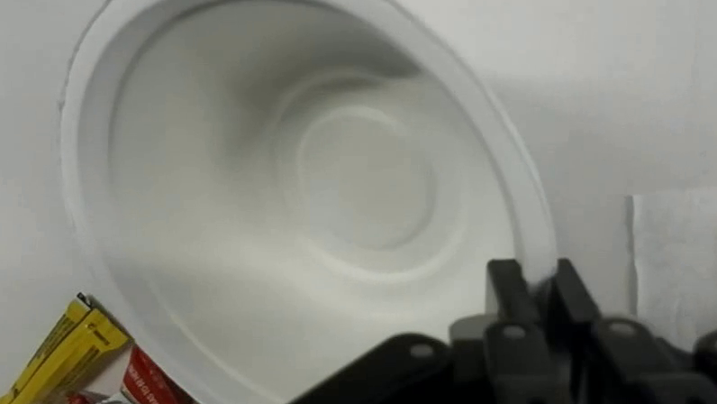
**i need the depth for the point at <514, 344>
Answer in inches. Roughly is fine.**
Approx. 5 in

**quick check: the point at <314, 202> or the point at <655, 394> closer to cam?**
The point at <655, 394>

**What's the depth of the point at <205, 117> in this frame? Answer in inches. Roughly is fine.**
Approx. 8 in

**Say whether the point at <657, 249> is located less than 10 in from the camera that shot this.**
Yep

**What's the camera's distance to the point at <312, 292>? Answer in inches. Roughly is fine.**
Approx. 9 in

**distance camera the point at <473, 9>
Answer in inches. Roughly is fine.**
Approx. 8 in

**In the actual world, the point at <205, 117> is how far from the point at <657, 249>? Answer in inches. Roughly is fine.**
Approx. 6 in

**Kindly provide the distance between the point at <473, 9> and the point at <514, 344>. Answer in inches. Roughly is fine.**
Approx. 5 in

